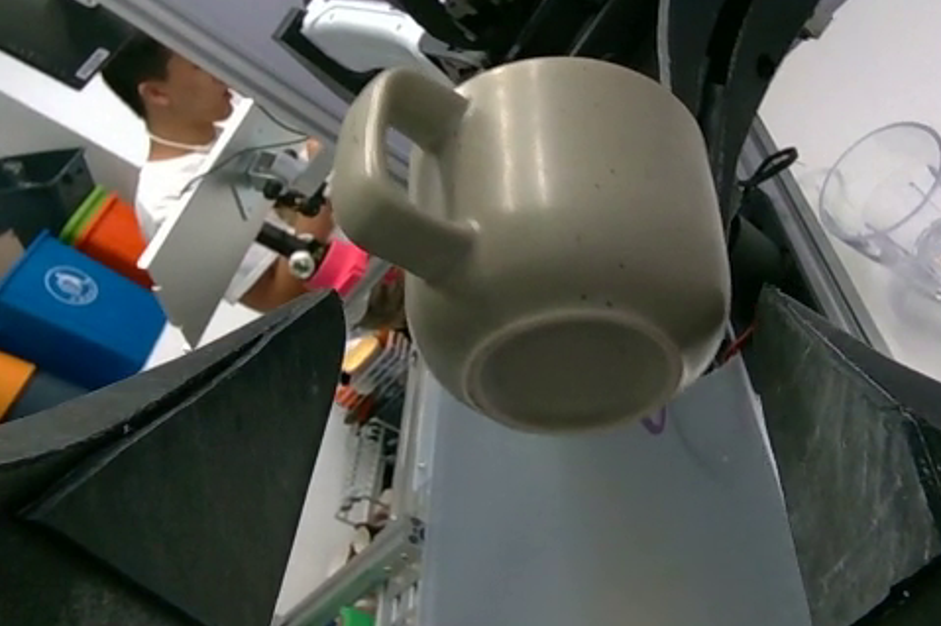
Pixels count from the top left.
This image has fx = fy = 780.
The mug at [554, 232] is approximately 6 centimeters in width.
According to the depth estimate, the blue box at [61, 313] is 253 centimeters from the camera.
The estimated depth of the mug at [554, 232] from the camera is 13 centimeters.
